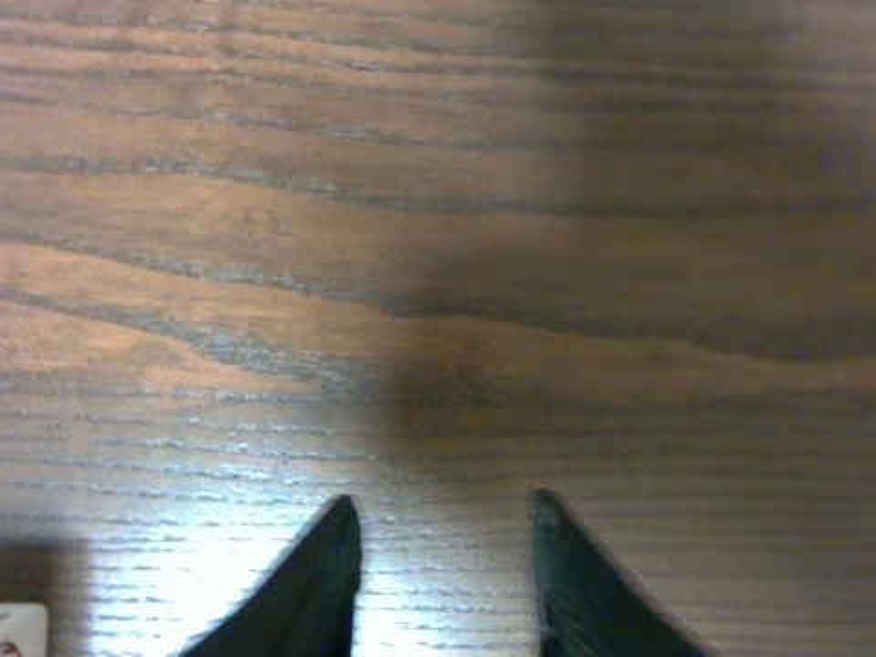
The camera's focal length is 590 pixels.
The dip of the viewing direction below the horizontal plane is 85°.
